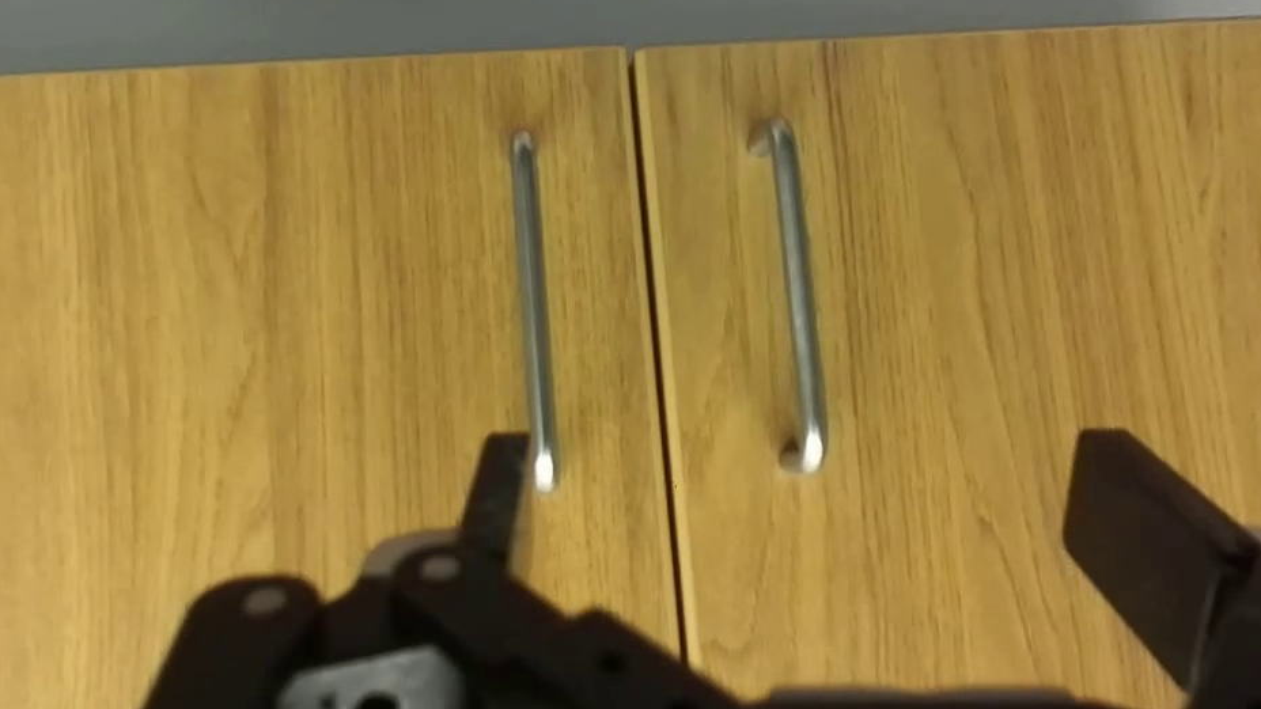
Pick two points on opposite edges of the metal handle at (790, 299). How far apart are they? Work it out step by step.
Actual size: about 10.4 cm
Edge pixels: (772, 120), (808, 473)
Apparent size = sqrt((808 - 772)^2 + (473 - 120)^2) = 355 px
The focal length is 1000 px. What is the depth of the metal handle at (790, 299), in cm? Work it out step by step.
Depth = focal length * actual size / apparent size = 1000 * 10.4 / 355 = 29.3 cm
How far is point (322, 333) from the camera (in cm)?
30.5
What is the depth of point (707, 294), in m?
0.315
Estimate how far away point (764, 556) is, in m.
0.305
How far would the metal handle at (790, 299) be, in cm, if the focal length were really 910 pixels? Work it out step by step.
Depth = focal length * actual size / apparent size = 910 * 10.4 / 355 = 26.7 cm
